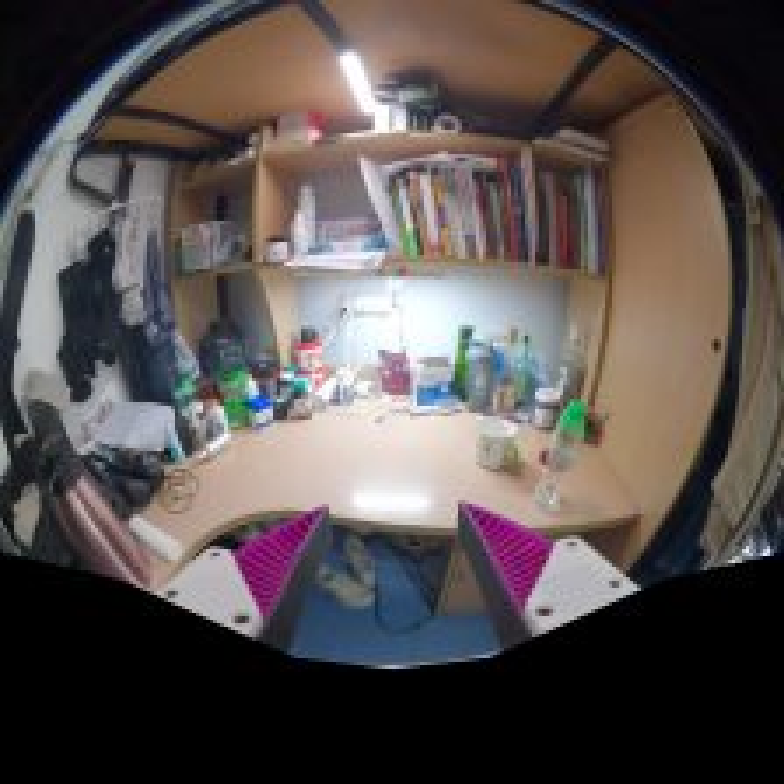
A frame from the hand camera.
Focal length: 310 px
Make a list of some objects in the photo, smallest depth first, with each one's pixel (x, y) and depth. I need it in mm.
- clear plastic bottle: [568, 435]; 467 mm
- book: [547, 180]; 578 mm
- book: [533, 218]; 617 mm
- book: [498, 190]; 640 mm
- white mug: [495, 439]; 641 mm
- book: [463, 176]; 643 mm
- white bottle: [299, 232]; 738 mm
- book: [411, 246]; 741 mm
- white bottle: [306, 201]; 774 mm
- blue and white box: [432, 376]; 962 mm
- pink bag: [393, 365]; 1015 mm
- shoe: [344, 589]; 1031 mm
- shoe: [355, 554]; 1200 mm

